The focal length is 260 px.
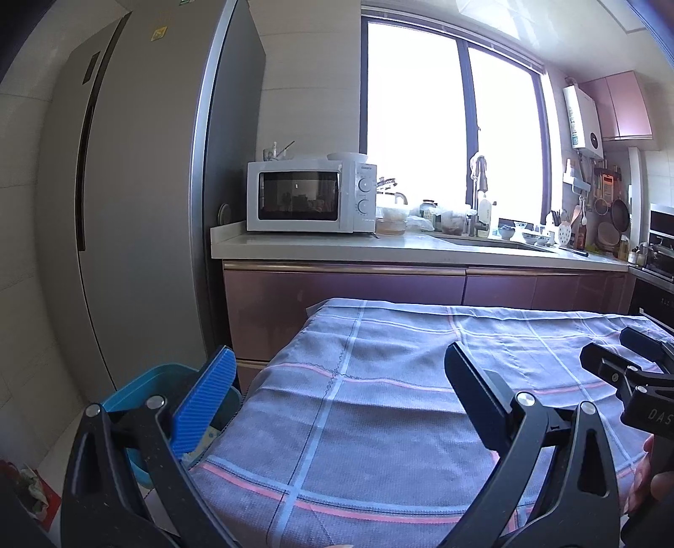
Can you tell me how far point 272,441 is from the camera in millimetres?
181

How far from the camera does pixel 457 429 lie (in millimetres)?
195

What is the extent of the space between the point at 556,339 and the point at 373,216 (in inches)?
27.45

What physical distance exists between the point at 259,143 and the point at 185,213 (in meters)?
0.74

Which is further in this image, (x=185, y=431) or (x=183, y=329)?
(x=183, y=329)

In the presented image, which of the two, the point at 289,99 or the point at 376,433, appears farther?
the point at 289,99

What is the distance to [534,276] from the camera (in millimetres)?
753

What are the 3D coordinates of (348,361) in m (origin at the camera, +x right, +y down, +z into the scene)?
(0.011, 0.112, 0.313)

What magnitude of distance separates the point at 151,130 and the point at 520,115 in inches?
81.58

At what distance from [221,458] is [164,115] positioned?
0.75m

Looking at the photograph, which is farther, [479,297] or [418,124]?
[418,124]

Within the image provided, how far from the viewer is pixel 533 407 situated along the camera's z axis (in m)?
0.06

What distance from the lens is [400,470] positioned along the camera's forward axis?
0.521 ft

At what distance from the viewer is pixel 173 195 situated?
0.53 metres

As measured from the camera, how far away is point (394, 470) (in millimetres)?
159

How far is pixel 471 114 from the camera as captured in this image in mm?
1233

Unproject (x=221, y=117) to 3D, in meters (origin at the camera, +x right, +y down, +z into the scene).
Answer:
(-0.367, -0.482, 0.638)

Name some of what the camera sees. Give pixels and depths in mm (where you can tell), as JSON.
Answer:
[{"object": "teal bin", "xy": [139, 386], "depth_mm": 282}, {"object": "floor", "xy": [62, 449]}]
